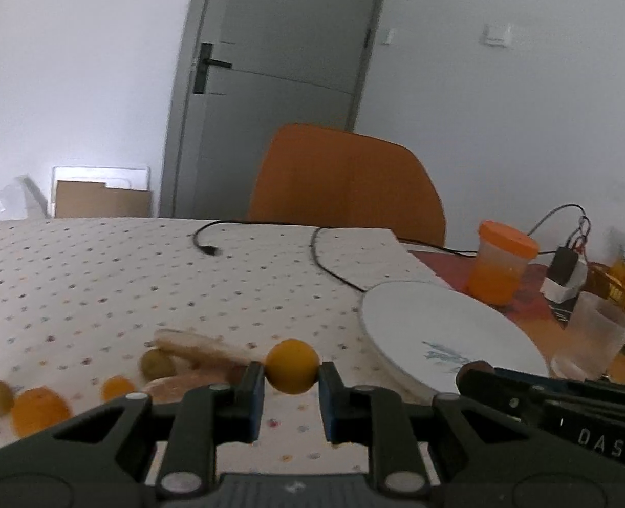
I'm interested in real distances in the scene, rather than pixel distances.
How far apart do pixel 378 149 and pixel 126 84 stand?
1184 mm

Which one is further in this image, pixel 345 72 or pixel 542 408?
pixel 345 72

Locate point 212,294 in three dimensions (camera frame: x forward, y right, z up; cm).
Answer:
(38.6, -10.4, -4.1)

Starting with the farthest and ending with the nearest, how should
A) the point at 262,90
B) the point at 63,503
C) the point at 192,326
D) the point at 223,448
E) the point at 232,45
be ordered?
the point at 262,90
the point at 232,45
the point at 192,326
the point at 223,448
the point at 63,503

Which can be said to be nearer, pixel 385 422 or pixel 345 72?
pixel 385 422

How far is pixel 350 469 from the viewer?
22.4 centimetres

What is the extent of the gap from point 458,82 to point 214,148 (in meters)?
1.077

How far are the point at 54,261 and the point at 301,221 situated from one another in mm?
501

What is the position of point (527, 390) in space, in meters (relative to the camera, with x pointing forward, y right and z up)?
(0.149, 0.101, -0.061)

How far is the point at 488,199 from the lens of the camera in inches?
43.31

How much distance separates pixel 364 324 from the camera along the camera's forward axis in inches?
12.81

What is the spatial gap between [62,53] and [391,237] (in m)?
1.561

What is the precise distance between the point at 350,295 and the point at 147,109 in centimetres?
145.6

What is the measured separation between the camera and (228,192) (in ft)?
5.794

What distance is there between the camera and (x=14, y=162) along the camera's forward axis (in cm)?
130.4

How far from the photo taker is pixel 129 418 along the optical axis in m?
0.077

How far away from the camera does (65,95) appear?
1297 millimetres

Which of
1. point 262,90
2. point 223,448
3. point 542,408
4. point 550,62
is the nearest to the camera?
point 542,408

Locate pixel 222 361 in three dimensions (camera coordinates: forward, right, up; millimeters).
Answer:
(266, -66, -78)

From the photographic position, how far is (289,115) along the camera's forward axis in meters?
1.721

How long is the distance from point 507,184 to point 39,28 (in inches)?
74.80

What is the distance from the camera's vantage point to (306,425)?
25.2cm

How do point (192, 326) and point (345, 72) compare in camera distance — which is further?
point (345, 72)
